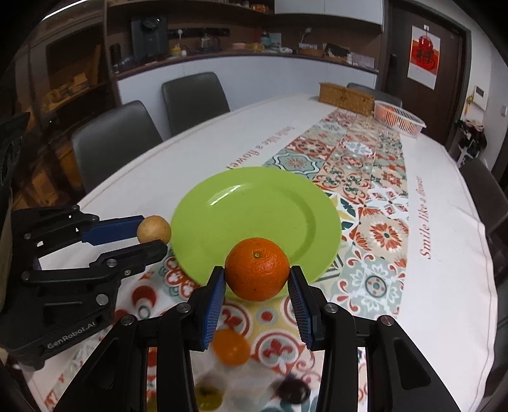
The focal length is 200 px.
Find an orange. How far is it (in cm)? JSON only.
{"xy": [256, 266], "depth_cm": 10.3}
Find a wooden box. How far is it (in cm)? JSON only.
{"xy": [358, 102], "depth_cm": 66.0}
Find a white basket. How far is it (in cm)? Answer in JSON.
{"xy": [394, 116], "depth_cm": 55.7}
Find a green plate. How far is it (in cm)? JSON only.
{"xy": [276, 205], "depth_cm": 27.9}
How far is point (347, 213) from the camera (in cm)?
27.7
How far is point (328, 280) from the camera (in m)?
0.205
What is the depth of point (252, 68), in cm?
117.7
